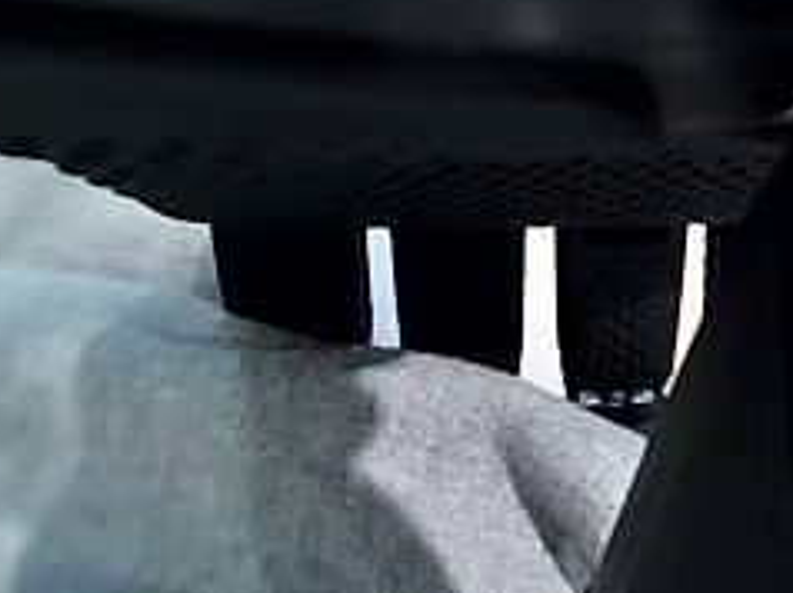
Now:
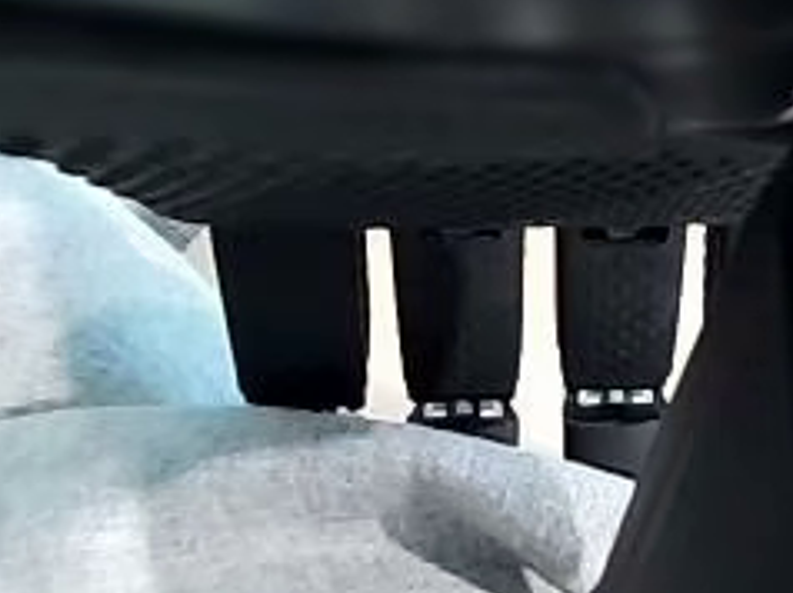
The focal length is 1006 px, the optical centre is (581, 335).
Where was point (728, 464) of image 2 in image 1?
on the gripper
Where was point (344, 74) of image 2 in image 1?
on the gripper
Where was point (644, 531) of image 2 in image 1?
on the gripper
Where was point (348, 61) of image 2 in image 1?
on the gripper
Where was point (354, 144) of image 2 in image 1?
on the gripper
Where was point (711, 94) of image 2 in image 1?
on the gripper
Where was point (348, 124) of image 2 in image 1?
on the gripper
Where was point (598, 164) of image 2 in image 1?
on the gripper
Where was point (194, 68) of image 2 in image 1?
on the gripper
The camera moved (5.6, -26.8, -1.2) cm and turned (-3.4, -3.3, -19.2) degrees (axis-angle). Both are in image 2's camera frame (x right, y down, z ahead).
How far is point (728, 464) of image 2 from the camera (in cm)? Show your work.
Same point in image 1: it moves with the camera, so can't triangulate
Estimated depth ≈ 6.7 cm
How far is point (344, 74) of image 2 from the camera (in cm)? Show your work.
Same point in image 1: it moves with the camera, so can't triangulate
Estimated depth ≈ 6.2 cm
